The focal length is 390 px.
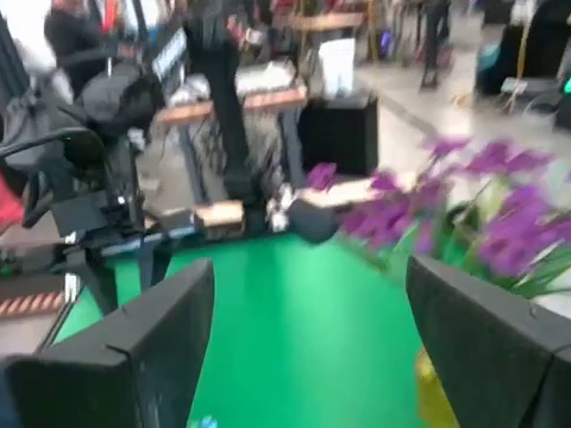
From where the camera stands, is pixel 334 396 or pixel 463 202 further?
pixel 334 396

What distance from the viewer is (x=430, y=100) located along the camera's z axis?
431.2 cm

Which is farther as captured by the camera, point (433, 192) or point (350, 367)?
point (350, 367)

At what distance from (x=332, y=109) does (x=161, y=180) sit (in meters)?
1.557

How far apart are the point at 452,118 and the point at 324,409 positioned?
3.776 m

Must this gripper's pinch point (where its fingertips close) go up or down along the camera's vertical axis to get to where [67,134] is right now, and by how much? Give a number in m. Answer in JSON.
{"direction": "up", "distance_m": 0.091}

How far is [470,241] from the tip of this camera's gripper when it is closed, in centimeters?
24.7

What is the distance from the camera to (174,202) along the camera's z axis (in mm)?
2822

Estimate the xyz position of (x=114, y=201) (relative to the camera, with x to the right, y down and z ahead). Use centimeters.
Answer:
(-17.0, -1.3, 37.5)

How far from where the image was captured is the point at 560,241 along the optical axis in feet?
0.962

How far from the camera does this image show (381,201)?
0.370m

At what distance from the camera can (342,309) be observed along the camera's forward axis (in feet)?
2.006

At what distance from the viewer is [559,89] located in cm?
329.2

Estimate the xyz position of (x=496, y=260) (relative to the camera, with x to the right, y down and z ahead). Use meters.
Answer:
(0.152, 0.034, 0.285)

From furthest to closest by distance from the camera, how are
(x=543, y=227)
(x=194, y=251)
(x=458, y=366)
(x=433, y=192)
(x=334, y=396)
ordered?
(x=194, y=251)
(x=334, y=396)
(x=433, y=192)
(x=543, y=227)
(x=458, y=366)

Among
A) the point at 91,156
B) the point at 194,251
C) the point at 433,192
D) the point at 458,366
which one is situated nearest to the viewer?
the point at 458,366

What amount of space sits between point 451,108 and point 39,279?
405.8 centimetres

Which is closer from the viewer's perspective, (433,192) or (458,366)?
(458,366)

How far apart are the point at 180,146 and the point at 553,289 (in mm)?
1973

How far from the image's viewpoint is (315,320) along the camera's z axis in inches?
23.53

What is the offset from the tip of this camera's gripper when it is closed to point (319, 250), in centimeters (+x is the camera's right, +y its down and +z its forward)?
(5.9, 5.3, 64.6)

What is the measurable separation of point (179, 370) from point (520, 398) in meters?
0.062

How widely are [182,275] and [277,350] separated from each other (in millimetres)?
501

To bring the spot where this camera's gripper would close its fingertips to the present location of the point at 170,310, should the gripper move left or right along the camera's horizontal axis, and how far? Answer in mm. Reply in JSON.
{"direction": "left", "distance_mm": 27}

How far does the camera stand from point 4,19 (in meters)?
0.594

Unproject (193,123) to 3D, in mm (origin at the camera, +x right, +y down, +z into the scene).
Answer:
(-476, -469, 1960)

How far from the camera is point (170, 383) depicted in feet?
0.239
